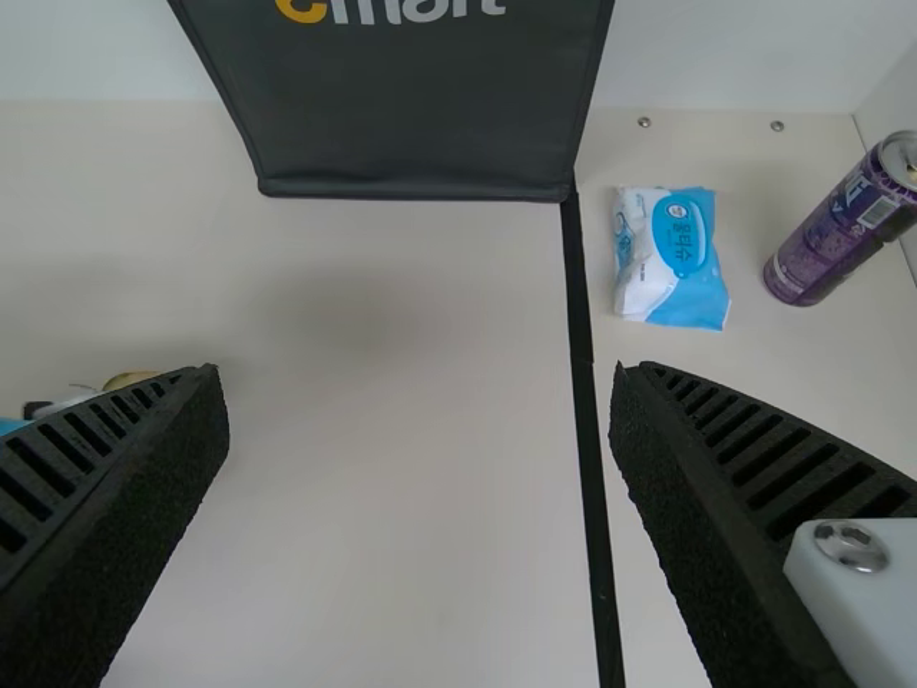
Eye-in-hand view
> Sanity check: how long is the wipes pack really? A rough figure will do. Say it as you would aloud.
five inches
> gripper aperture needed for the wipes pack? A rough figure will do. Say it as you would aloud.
three inches
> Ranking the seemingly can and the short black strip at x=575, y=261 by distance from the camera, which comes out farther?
the short black strip
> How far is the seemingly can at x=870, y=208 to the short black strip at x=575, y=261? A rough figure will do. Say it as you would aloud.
nine inches
